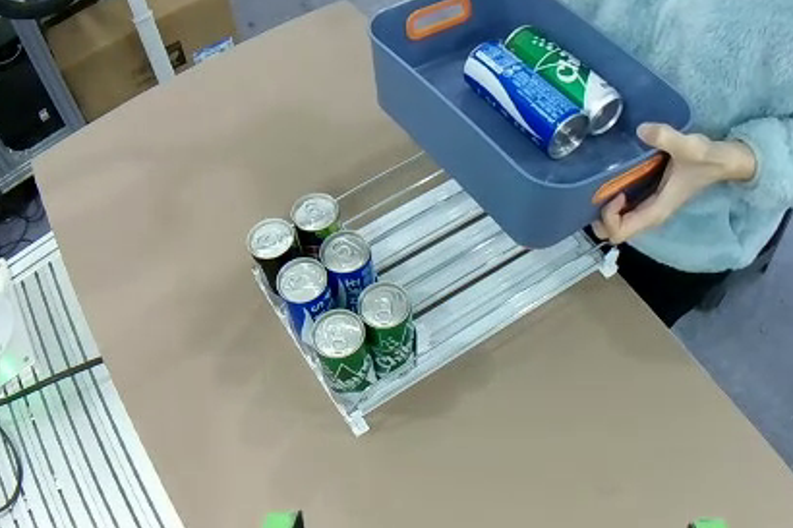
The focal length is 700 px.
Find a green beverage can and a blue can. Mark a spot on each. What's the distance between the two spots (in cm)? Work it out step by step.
Green beverage can: pixel (558, 66), depth ≈ 63.6 cm
Blue can: pixel (498, 76), depth ≈ 62.7 cm
Offset across the image ≈ 6.0 cm
Depth offset = 63.6 − 62.7 = 0.9 cm
Straight-line distance = √(offset across the image² + depth offset²) = √(6.0² + 0.9²) = 6.1 cm
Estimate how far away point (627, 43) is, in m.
0.69
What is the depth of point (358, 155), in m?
0.92
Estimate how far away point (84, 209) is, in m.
0.87
